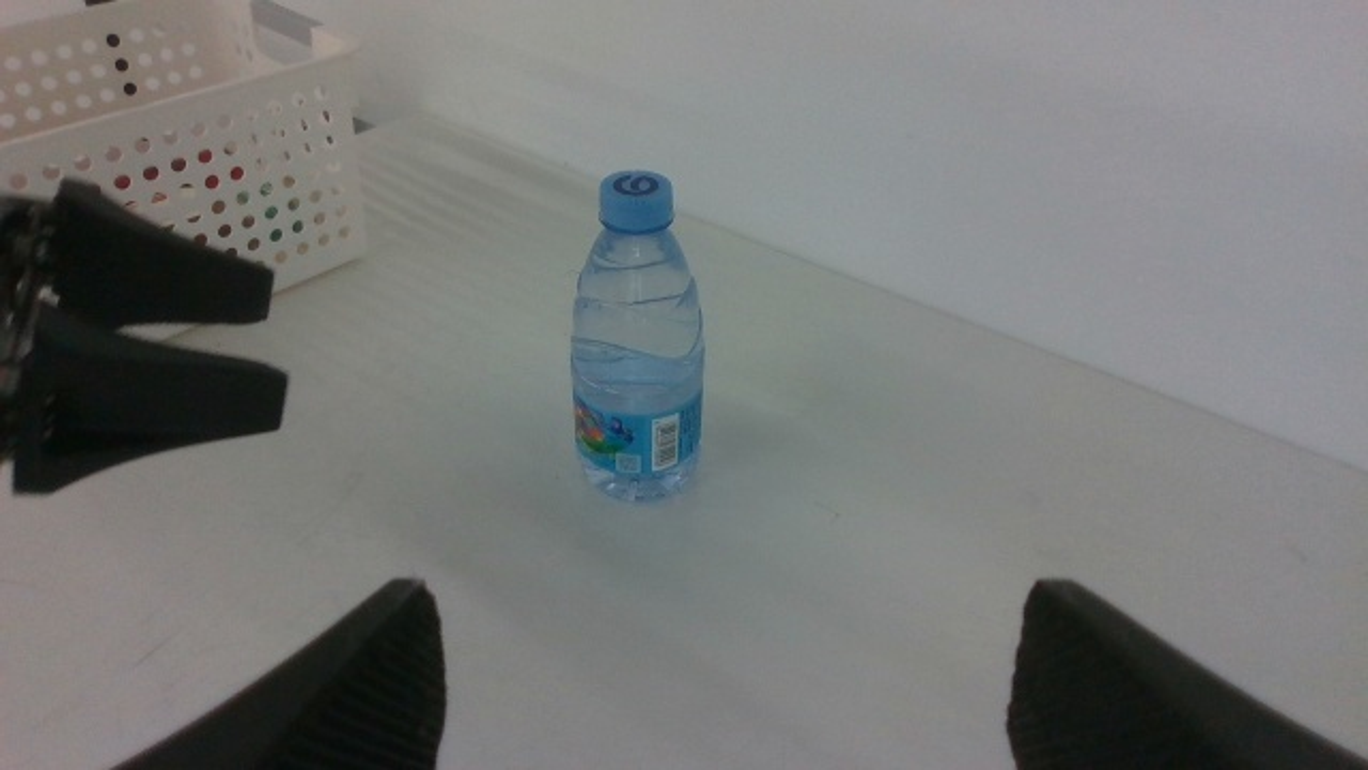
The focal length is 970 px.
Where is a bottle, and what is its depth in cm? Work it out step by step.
Pixel: (638, 317)
Edge pixels: (573, 335), (702, 335)
Size in the image = 702 - 573 = 129 px
Real size ≈ 5.9 cm
Distance from the camera = focal length * real size / size in the image = 970 * 5.9 / 129 = 44.4 cm
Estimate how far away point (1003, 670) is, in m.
0.423
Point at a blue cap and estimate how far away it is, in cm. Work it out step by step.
Pixel: (633, 193)
Edge pixels: (601, 202), (672, 202)
Size in the image = 672 - 601 = 71 px
Real size ≈ 3.0 cm
Distance from the camera = focal length * real size / size in the image = 970 * 3.0 / 71 = 41.0 cm
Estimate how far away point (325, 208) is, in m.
0.637
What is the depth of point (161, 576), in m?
0.452
